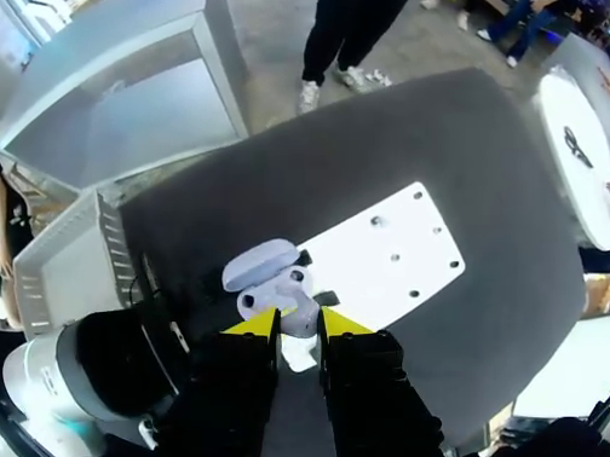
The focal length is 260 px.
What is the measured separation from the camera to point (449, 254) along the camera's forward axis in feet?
1.10

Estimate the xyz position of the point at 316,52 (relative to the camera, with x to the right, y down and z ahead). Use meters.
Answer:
(0.045, -0.762, 0.921)

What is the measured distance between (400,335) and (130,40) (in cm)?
94.1

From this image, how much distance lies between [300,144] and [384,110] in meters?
0.16

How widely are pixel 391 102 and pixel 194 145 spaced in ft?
3.23

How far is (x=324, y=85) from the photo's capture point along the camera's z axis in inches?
49.02

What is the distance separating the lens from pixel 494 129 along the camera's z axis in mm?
376

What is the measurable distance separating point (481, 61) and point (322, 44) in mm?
1376

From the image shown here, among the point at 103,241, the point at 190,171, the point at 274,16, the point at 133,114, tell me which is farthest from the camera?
the point at 274,16

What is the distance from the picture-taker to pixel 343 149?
0.37 m

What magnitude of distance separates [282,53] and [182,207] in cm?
133.7

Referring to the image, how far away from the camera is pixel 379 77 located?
1204 millimetres

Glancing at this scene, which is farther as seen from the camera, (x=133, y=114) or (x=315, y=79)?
(x=315, y=79)

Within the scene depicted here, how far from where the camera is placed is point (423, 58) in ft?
4.04

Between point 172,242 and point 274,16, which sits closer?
point 172,242

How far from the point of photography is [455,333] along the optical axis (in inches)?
12.54

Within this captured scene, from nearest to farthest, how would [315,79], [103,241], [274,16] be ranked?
1. [103,241]
2. [315,79]
3. [274,16]

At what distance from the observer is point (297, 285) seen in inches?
5.86

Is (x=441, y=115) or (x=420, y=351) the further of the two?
(x=441, y=115)

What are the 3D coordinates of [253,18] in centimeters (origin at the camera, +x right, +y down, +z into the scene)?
(-37.1, -145.0, 130.8)

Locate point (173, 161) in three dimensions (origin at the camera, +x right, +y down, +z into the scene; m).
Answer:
(-0.663, -0.331, 1.139)

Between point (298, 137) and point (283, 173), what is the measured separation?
0.07 m

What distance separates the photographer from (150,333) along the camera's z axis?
151mm
